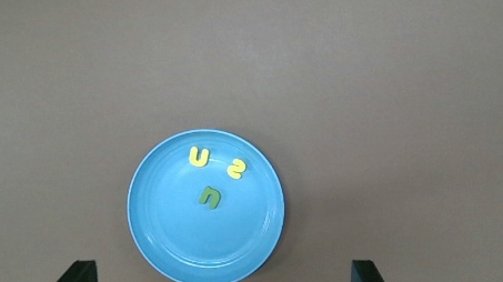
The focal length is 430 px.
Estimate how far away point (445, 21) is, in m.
0.546
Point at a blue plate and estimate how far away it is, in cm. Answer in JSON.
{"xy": [207, 201], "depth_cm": 55.5}
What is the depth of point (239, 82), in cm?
56.1
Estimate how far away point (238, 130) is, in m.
0.560
